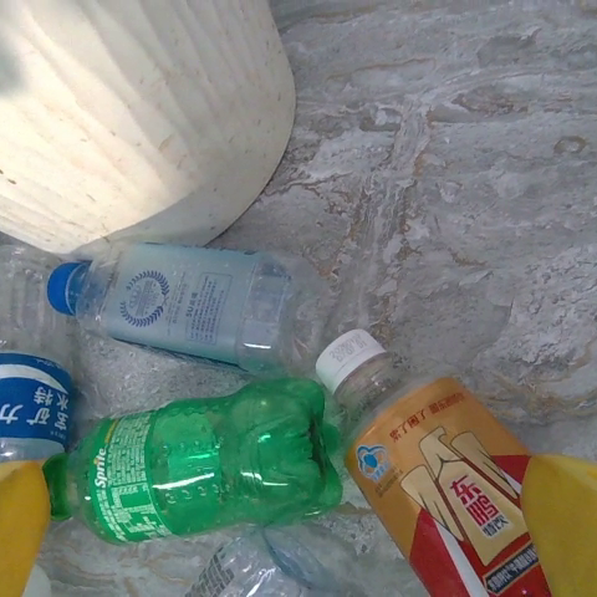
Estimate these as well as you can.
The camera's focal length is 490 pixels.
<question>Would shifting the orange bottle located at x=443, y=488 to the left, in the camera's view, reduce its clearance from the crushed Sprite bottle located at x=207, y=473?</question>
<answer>yes</answer>
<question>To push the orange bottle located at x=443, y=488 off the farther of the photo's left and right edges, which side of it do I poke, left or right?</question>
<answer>right</answer>
